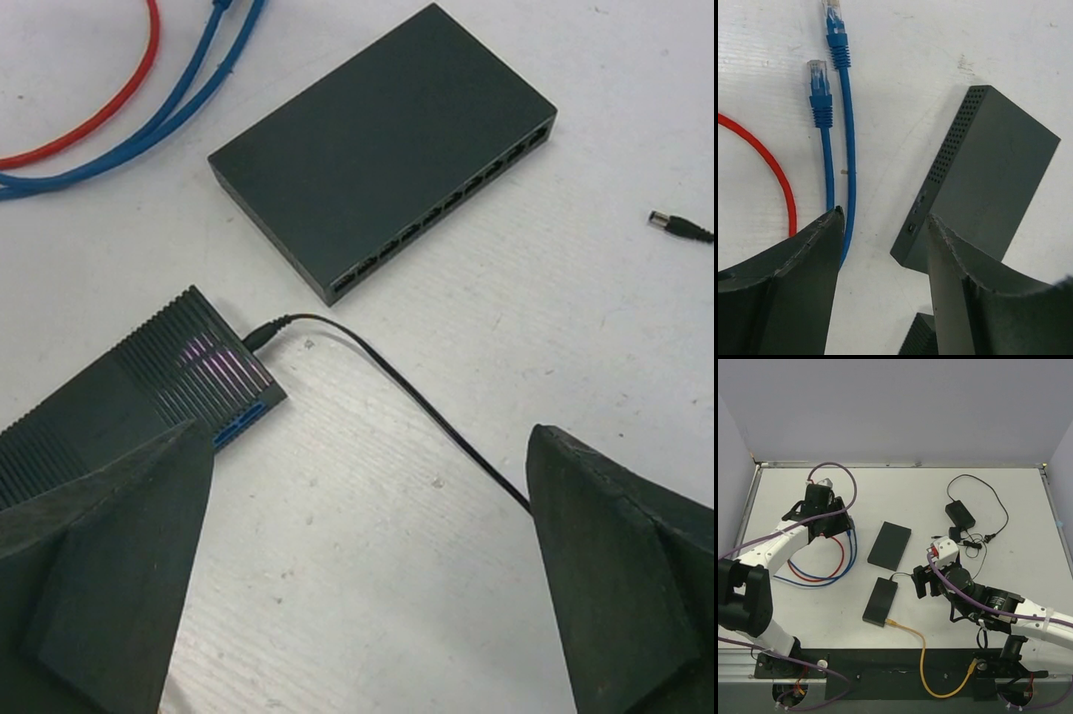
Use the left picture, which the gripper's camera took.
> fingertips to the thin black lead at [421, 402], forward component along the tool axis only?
About 10.3 centimeters.
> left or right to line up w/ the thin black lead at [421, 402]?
For the thin black lead at [421, 402], it's right.
